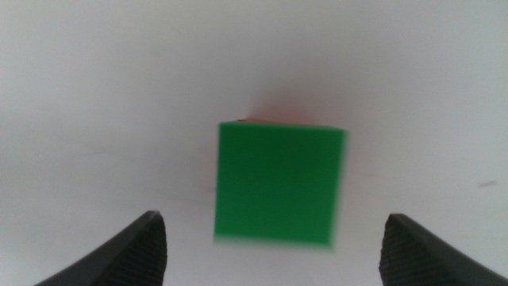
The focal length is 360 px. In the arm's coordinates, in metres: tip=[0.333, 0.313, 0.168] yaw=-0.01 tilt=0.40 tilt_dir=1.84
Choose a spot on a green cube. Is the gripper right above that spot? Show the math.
Green cube: pixel (279, 183)
Where the gripper would land: (280, 216)
Offset right in the image ≈ 0.000 m
Offset up in the image ≈ 0.014 m
Image right, in the arm's axes = (cos(yaw), sin(yaw)) = (cos(-0.01), sin(-0.01)) = (1.000, -0.010)
Image up, in the arm's axes = (-sin(yaw), cos(yaw)) = (0.010, 1.000)
Move = offset right × image right + offset up × image up = 0.000 × (1.000, -0.010) + 0.014 × (0.010, 1.000) = (0.000, 0.014) m
Target = tip + move = (0.333, 0.313) + (0.000, 0.014) = (0.333, 0.327) m
Length of the move = √(0.000² + 0.014²) = 0.014 m
Lined up (within 0.02 m)? 0.014 < 0.02, so yes
